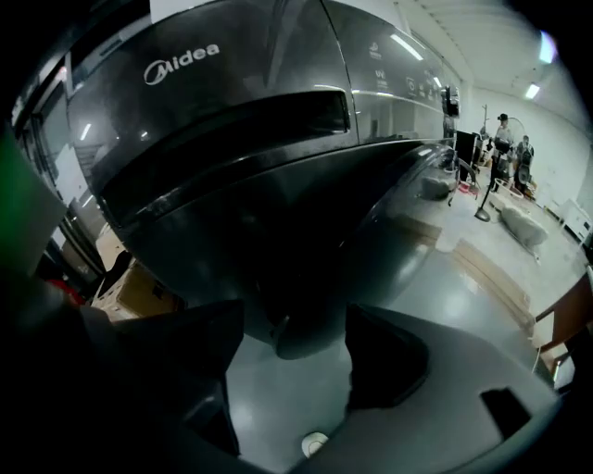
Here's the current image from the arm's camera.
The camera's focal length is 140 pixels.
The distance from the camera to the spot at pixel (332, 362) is 0.48 m.
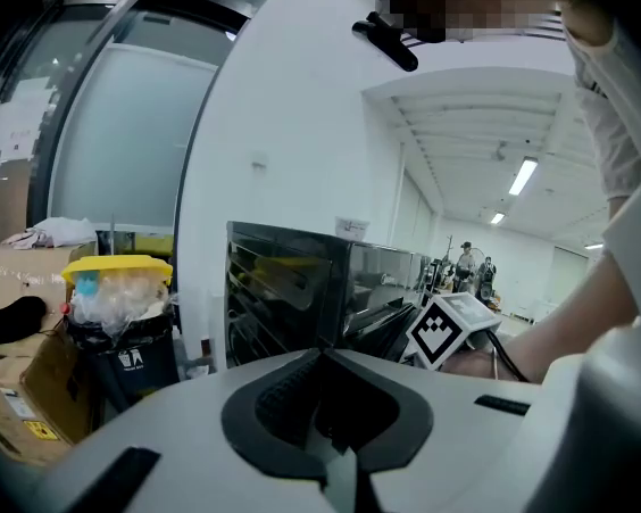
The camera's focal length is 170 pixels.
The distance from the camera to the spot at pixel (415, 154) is 2.46 m.
